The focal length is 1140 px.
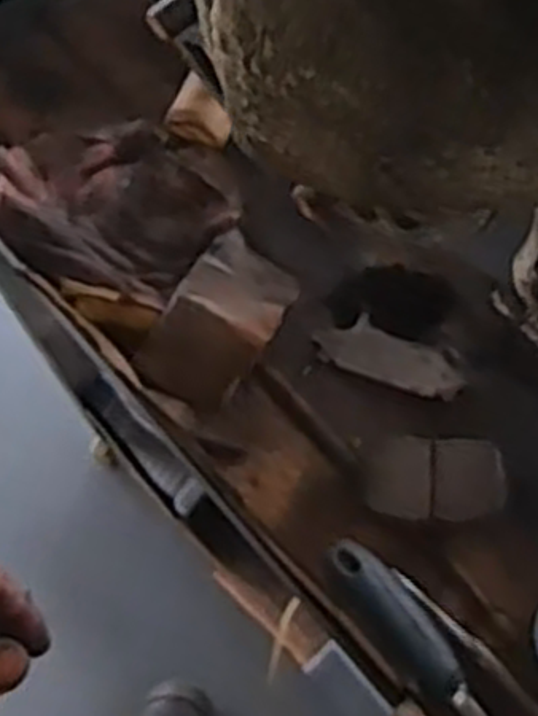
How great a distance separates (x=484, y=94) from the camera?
0.513 feet

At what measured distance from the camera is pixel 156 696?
1374mm

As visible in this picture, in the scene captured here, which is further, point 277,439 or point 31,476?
point 31,476

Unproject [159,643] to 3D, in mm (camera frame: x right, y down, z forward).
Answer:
(-128, 339, 1427)

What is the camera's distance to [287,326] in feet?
2.42

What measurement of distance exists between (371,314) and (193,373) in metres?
0.12

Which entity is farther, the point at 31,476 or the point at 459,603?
the point at 31,476

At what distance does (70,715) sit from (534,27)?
1.40 metres

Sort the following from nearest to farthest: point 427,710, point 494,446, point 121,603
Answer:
point 427,710 → point 494,446 → point 121,603

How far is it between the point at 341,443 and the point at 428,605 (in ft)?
0.37

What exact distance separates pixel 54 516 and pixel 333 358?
0.81 meters

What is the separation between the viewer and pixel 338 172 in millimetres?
175

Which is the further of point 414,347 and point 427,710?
point 414,347

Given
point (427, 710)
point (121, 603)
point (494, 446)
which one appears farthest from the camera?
point (121, 603)

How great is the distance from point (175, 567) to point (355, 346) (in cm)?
75.6

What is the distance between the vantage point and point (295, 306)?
741 millimetres

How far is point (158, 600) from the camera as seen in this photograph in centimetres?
143.2

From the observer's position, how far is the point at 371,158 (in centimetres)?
16.9

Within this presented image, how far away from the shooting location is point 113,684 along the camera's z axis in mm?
1436

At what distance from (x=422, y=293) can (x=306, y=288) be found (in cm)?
7.6

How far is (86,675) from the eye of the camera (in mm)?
1445

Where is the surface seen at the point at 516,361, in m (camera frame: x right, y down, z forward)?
(0.158, 0.002, 0.721)

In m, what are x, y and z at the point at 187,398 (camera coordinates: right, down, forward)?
(-0.050, 0.024, 0.718)
